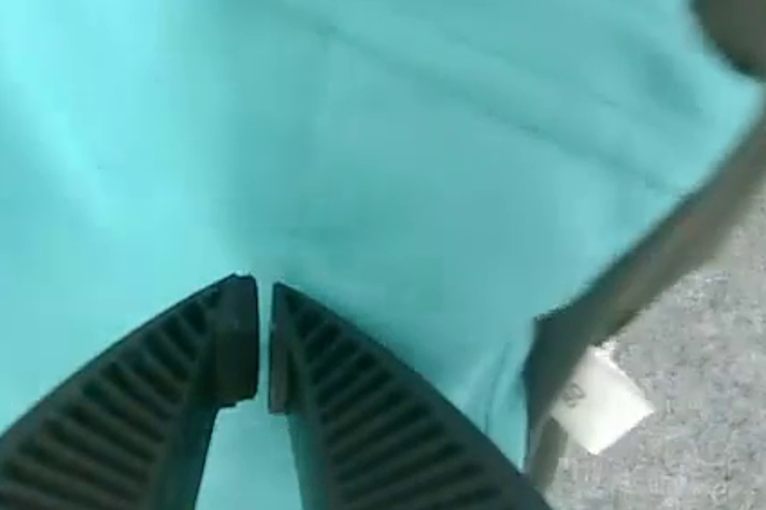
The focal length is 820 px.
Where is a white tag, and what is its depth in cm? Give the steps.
Pixel: (604, 395)
Opposite edges: (561, 427), (628, 375)
Size in pixels = sqrt((628 - 561)^2 + (427 - 375)^2) = 85 px
Actual size: about 1.4 cm
Distance = focal length * actual size / size in pixels = 820 * 1.4 / 85 = 13.5 cm
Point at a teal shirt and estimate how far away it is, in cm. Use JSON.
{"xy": [265, 81], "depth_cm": 14.0}
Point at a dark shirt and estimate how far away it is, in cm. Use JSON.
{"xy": [759, 62], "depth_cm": 13.5}
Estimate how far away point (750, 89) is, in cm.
13.3
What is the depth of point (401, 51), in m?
0.133
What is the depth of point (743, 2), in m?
0.137
